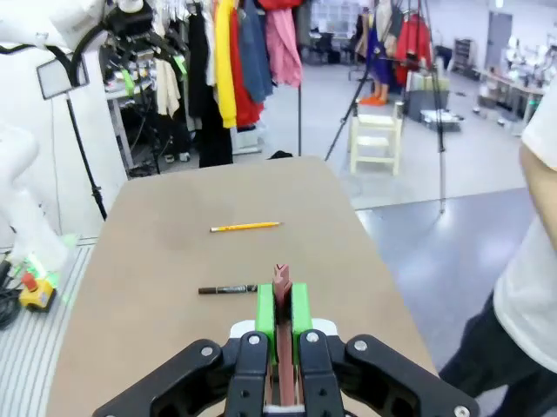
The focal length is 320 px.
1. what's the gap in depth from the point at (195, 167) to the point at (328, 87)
approximately 199 centimeters
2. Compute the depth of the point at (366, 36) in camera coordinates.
approximately 487 centimeters
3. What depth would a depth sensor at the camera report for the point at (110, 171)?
approximately 184 centimeters
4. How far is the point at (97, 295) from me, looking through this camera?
approximately 53 centimeters
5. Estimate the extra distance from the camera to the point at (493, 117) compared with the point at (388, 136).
approximately 89 centimeters
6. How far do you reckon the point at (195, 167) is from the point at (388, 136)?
approximately 193 centimeters
